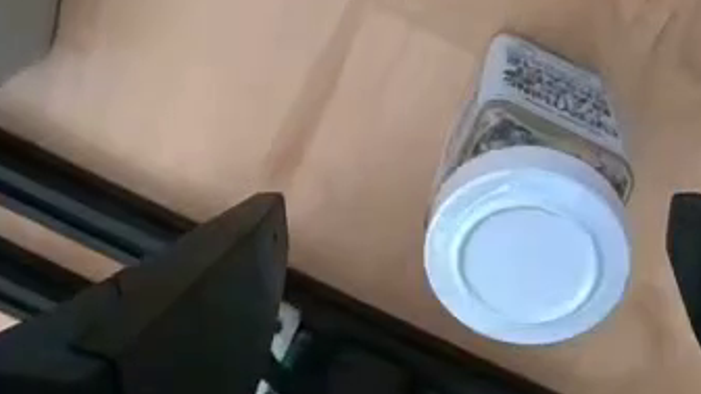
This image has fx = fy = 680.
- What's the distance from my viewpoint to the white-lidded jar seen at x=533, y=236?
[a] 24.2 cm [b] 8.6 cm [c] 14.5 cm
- c
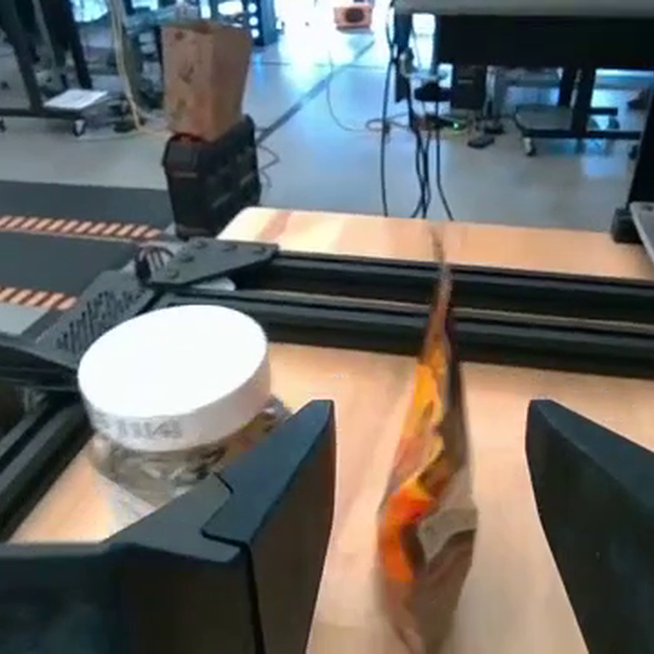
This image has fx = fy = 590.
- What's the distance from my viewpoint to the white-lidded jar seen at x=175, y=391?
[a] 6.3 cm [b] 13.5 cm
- b
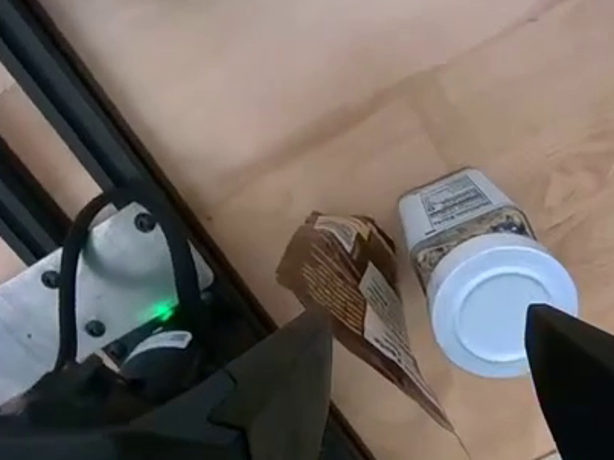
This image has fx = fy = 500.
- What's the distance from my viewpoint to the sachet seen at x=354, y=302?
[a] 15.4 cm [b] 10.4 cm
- a
